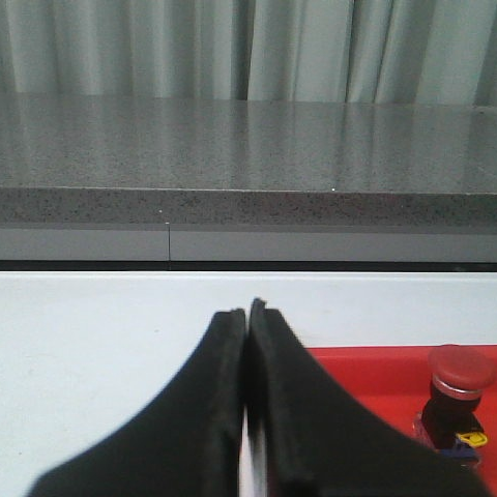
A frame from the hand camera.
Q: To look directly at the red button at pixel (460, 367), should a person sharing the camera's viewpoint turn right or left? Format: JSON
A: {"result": "right"}
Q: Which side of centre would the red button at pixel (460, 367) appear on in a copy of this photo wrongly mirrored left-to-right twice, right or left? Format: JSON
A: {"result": "right"}
